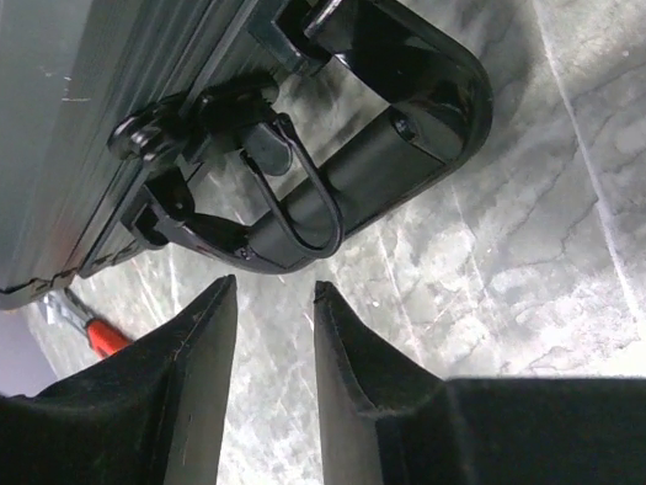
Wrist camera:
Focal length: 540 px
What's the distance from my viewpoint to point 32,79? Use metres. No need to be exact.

0.11

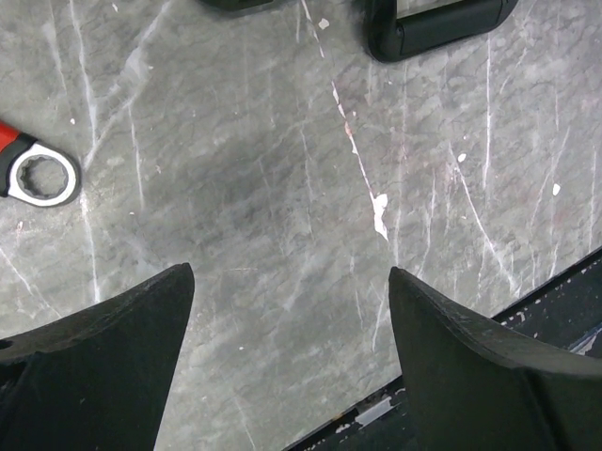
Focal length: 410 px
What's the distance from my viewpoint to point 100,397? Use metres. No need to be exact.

0.08

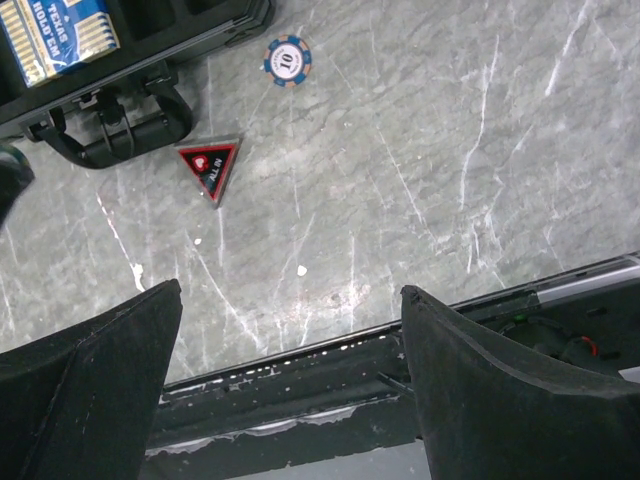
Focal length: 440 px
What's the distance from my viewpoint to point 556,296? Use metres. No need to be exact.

0.36

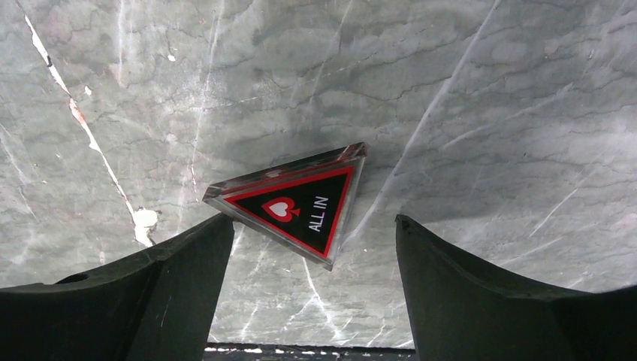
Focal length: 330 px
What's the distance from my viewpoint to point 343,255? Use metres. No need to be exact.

0.17

